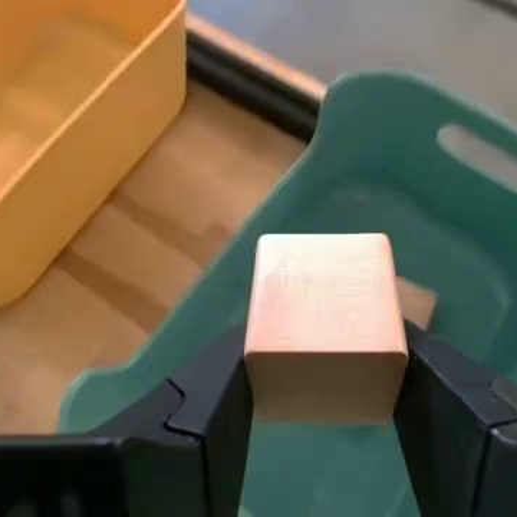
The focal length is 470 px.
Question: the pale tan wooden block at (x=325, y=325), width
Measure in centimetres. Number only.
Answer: 3.0

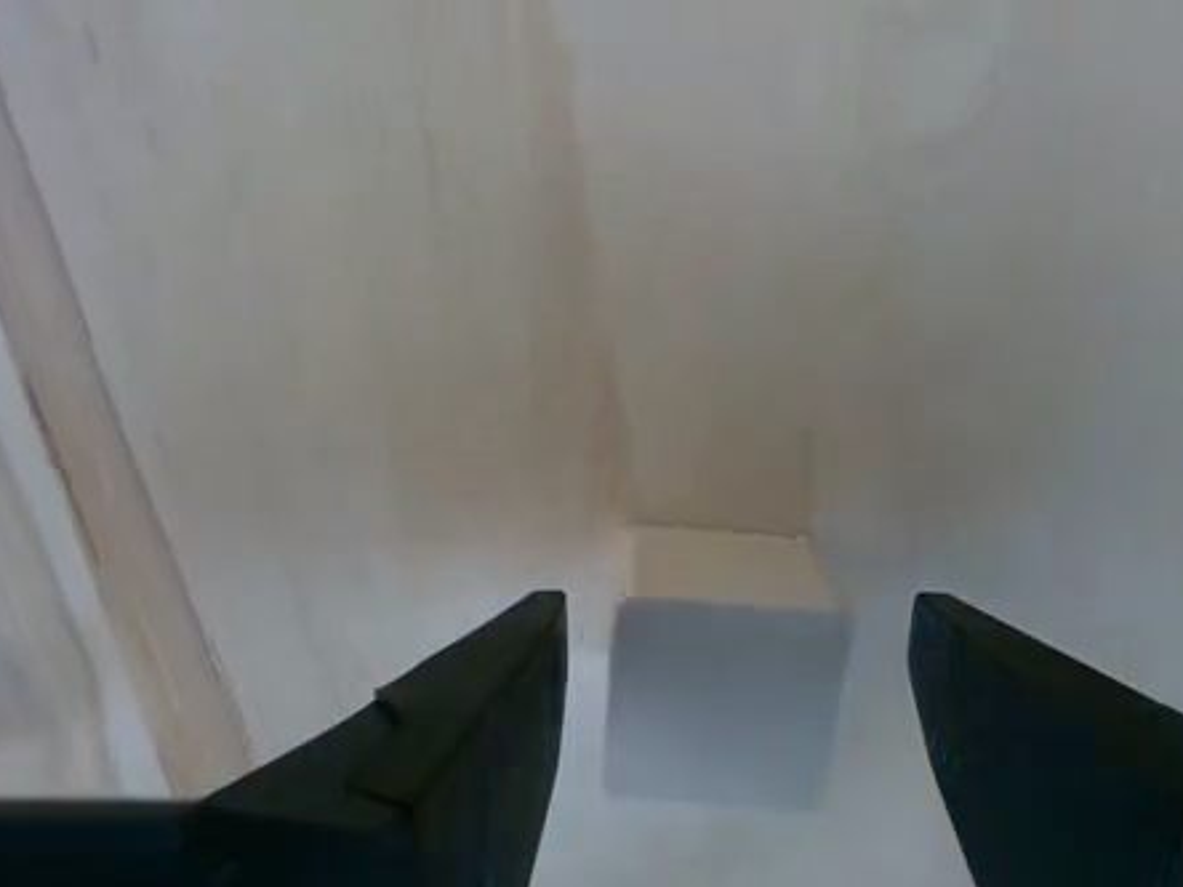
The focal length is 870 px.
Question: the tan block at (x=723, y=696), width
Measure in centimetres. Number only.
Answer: 3.1

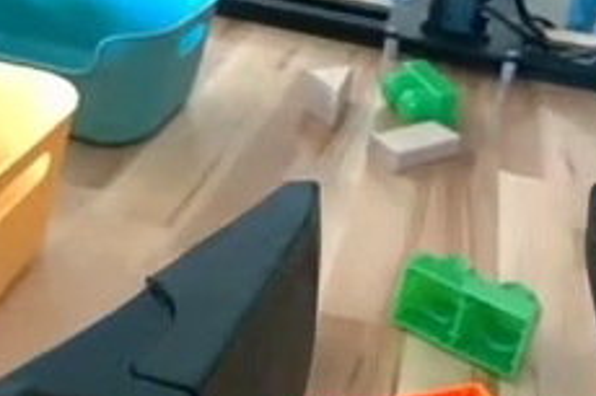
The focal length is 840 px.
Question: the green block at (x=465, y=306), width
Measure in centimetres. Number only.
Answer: 3.9

